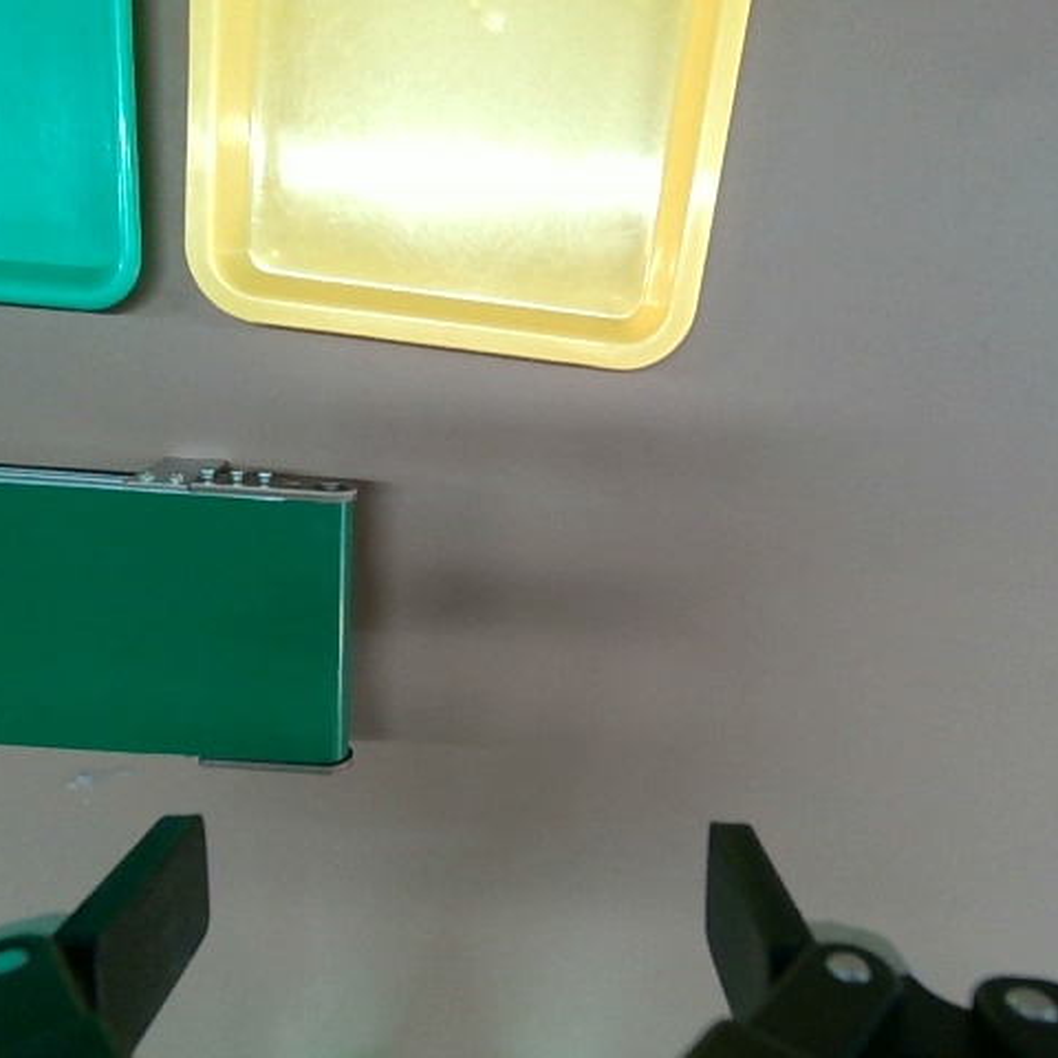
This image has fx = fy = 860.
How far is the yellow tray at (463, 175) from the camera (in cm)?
43.4
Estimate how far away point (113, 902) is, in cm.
12.0
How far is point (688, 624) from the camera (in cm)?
52.6
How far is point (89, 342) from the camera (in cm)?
47.4
